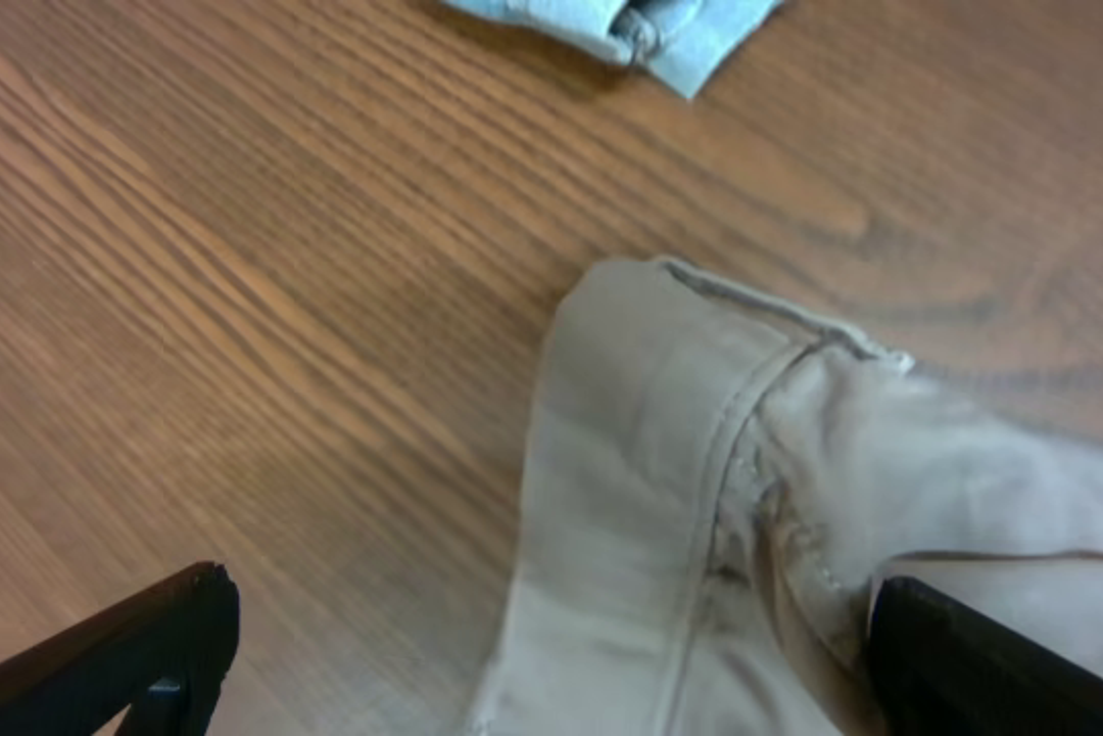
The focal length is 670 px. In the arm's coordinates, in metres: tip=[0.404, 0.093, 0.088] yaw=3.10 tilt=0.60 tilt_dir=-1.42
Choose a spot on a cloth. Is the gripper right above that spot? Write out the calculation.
Cloth: pixel (762, 473)
Spot straight below the gripper: (595, 535)
Gap right in the picture ≈ 0.041 m
Gap up in the picture ≈ 0.018 m
Picture right, in the arm's axes = (cos(yaw), sin(yaw)) = (cos(3.10), sin(3.10)) = (-0.999, 0.042)
Picture up, in the arm's axes = (-sin(yaw), cos(yaw)) = (-0.042, -0.999)
Move = gap right * picture right + gap up * picture up = 0.041 * (-0.999, 0.042) + 0.018 * (-0.042, -0.999) = (-0.042, -0.016) m
Target = tip + move = (0.404, 0.093) + (-0.042, -0.016) = (0.362, 0.077) m
Distance to move = sqrt((-0.042)^2 + (-0.016)^2) = 0.045 m
Lined up (within 0.02 m)? 0.045 >= 0.02, so no
